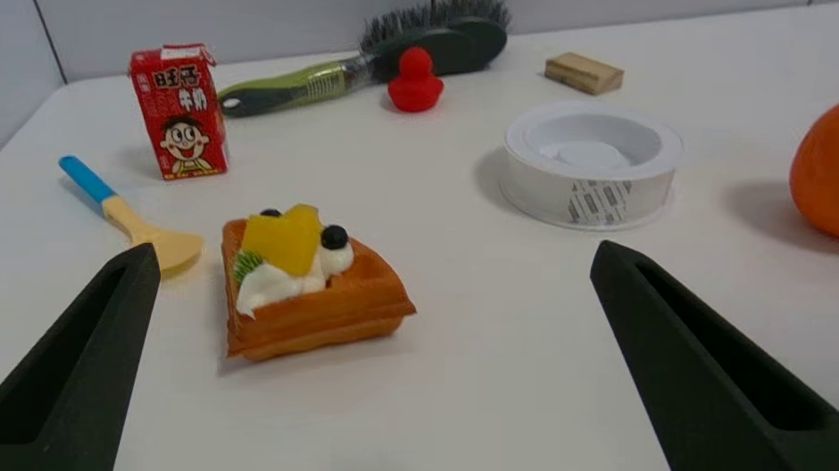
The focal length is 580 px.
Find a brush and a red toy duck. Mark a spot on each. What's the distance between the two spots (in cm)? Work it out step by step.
Brush: pixel (456, 27), depth ~ 51.2 cm
Red toy duck: pixel (416, 87), depth ~ 46.9 cm
Offset in the image plane ~ 8.1 cm
Depth offset = 51.2 - 46.9 = 4.3 cm
Straight-line distance = sqrt(offset in the image plane**2 + depth offset**2) = sqrt(8.1**2 + 4.3**2) = 9.2 cm
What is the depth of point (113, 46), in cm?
61.8
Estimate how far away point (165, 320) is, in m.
0.30
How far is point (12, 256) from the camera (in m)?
0.36
